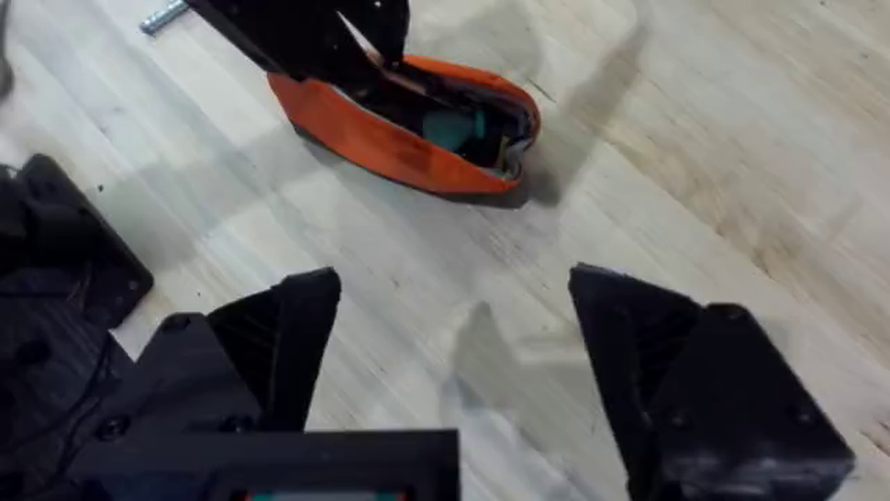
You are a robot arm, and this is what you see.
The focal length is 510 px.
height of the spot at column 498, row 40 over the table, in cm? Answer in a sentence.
It's 0.0 cm up.
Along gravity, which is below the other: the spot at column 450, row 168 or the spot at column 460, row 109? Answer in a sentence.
It's the spot at column 460, row 109.
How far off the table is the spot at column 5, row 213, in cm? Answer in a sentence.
Its height is 10.6 cm.
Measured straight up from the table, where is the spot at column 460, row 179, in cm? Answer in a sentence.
It's 6.7 cm up.
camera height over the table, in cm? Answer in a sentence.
The camera is at 43.4 cm.
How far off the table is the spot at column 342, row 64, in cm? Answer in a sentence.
Its height is 21.8 cm.
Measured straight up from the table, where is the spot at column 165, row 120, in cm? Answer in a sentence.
It's 0.0 cm up.
